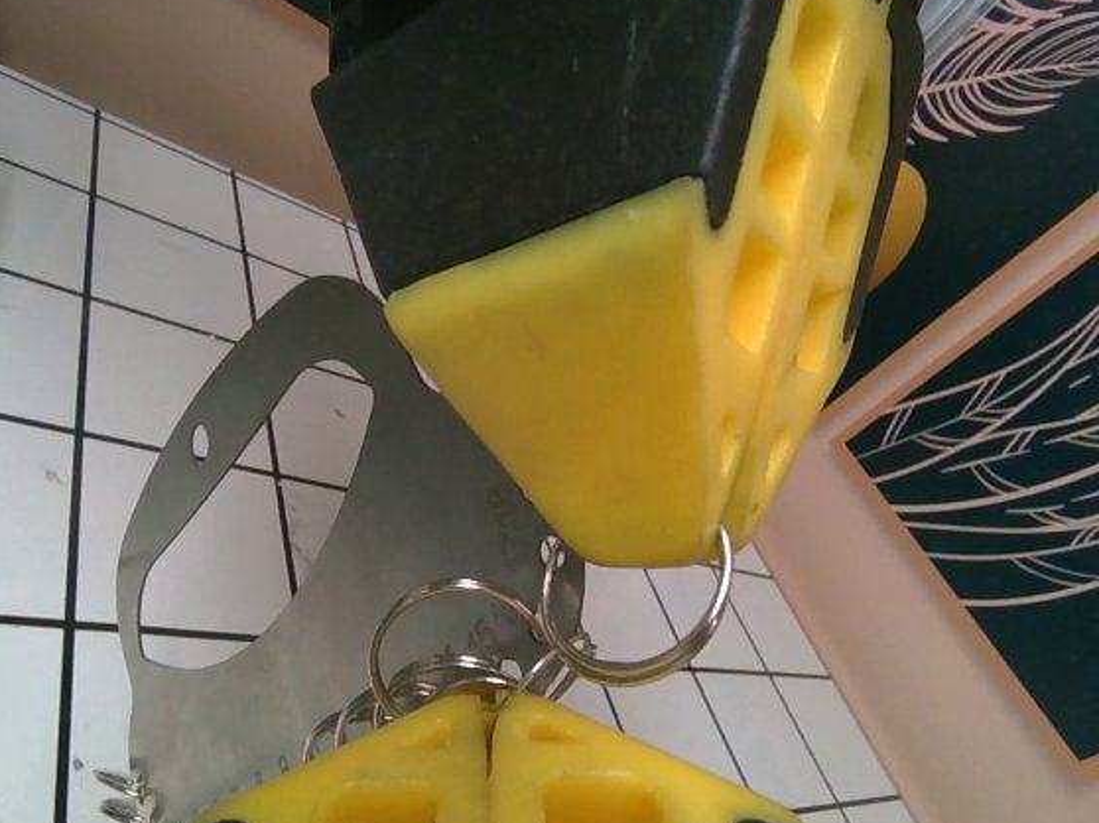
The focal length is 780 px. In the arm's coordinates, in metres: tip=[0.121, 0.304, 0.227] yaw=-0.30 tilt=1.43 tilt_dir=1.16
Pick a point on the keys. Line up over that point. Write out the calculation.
Keys: pixel (130, 808)
Going straight down, the gripper lands at: (485, 738)
Error right in the picture ≈ 0.006 m, after correcting for the viewing angle (in raw pixels, the point is left of the landing spot)
Error up in the picture ≈ 0.087 m, after correcting for the viewing angle (in raw pixels, the point is below the landing spot)
Picture right, in the arm's axes = (cos(yaw), sin(yaw)) = (cos(-0.30), sin(-0.30)) = (0.955, -0.296)
Picture up, in the arm's axes = (-sin(yaw), cos(yaw)) = (0.296, 0.955)
Move = error right · picture right + error up · picture up = 0.006 · (0.955, -0.296) + 0.087 · (0.296, 0.955) = (0.031, 0.081) m
Goal = tip + move = (0.121, 0.304) + (0.031, 0.081) = (0.152, 0.385) m
Distance to move = √(0.031² + 0.081²) = 0.087 m
Lined up already (within 0.02 m)? 0.087 ≥ 0.02, so no
